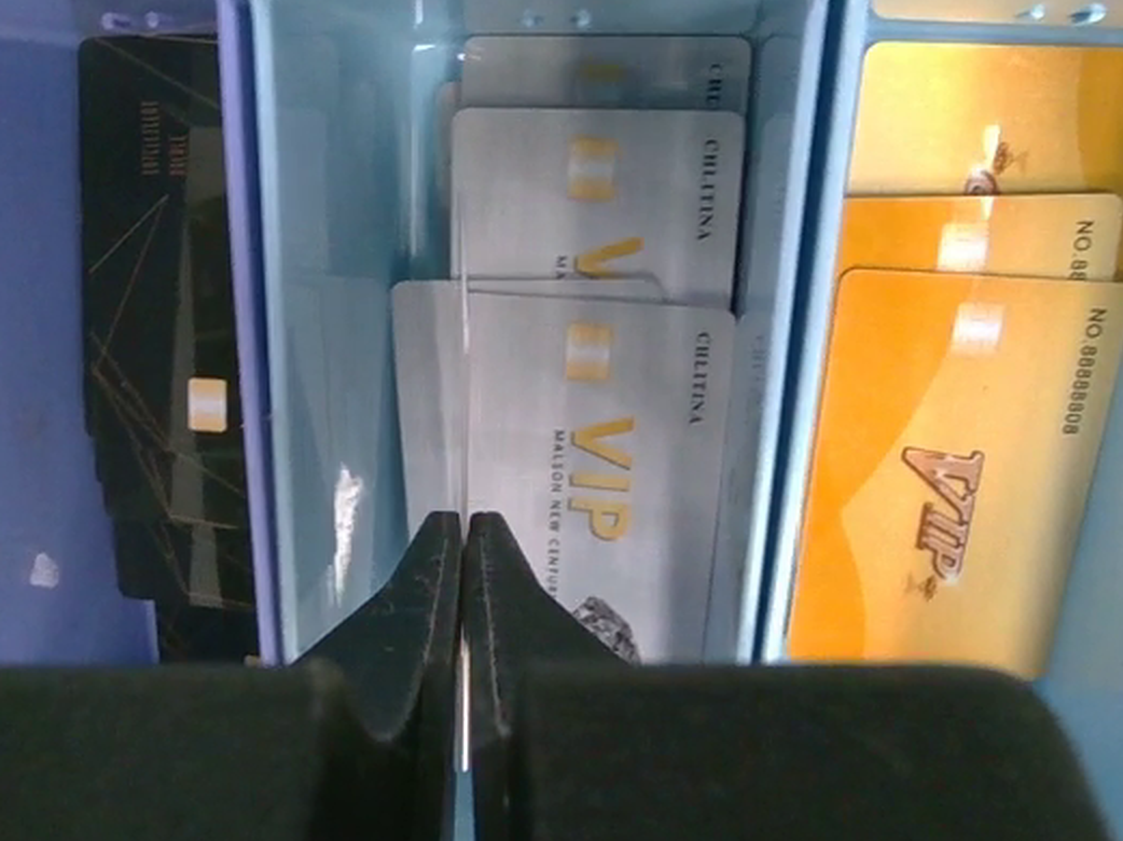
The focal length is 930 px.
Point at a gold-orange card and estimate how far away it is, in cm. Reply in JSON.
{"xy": [1022, 236], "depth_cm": 16.8}
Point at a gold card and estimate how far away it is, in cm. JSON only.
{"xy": [973, 369], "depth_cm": 17.5}
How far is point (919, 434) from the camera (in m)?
0.18
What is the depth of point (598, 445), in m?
0.18
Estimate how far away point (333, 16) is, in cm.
14.3
